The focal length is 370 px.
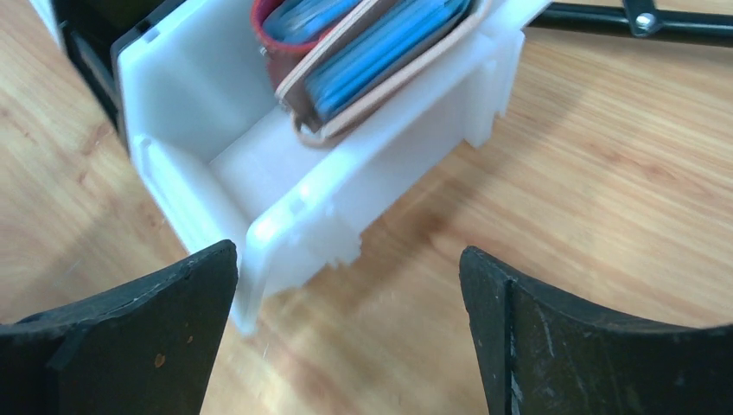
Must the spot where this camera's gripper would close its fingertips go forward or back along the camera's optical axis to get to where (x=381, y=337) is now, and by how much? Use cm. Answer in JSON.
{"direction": "forward", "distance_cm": 2.4}

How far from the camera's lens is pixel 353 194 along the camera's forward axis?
0.144 m

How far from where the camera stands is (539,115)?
0.639 ft

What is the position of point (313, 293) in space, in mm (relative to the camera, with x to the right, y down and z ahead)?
(-25, 45, 188)

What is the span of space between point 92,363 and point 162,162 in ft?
0.437

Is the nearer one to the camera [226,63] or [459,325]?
[459,325]

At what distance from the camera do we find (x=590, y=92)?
0.633ft

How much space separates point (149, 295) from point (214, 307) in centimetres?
3.7

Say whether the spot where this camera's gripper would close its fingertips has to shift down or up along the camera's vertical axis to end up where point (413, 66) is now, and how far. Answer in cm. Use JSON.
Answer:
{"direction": "up", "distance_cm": 6.2}

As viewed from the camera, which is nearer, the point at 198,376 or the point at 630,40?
the point at 198,376

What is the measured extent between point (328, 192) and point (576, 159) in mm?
133

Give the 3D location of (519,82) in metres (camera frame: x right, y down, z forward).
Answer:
(0.087, -0.068, 0.204)

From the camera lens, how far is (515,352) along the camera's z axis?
0.094 m

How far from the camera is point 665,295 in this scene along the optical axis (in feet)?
0.508

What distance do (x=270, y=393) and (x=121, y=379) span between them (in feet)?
0.368

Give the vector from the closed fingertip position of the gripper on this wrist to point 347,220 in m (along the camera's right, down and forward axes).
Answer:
(-0.001, -0.012, 0.011)

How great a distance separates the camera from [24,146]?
0.275 meters

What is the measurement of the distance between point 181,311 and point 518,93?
191 mm

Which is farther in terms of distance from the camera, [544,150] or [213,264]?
[544,150]

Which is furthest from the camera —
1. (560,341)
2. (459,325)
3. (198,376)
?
(459,325)

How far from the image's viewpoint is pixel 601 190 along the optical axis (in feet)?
0.574

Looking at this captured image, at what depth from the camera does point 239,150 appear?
22.4 centimetres

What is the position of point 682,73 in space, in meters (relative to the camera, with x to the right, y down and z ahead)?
(0.162, -0.067, 0.186)

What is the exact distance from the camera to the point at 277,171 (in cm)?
21.4

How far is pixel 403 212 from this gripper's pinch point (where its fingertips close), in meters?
0.053

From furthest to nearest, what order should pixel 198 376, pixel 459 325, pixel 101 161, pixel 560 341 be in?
pixel 101 161, pixel 459 325, pixel 198 376, pixel 560 341

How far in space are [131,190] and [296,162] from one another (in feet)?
0.377
